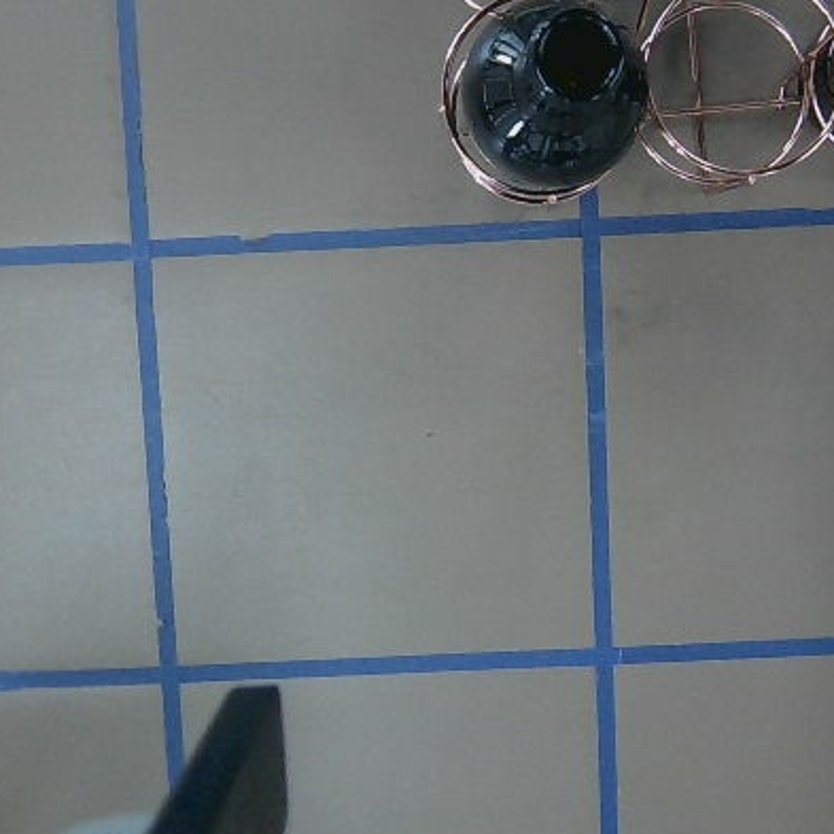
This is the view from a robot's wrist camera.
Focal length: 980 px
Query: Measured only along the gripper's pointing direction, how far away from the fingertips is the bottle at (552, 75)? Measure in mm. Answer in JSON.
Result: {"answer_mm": 127}
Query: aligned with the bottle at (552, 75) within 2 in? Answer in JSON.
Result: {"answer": false}
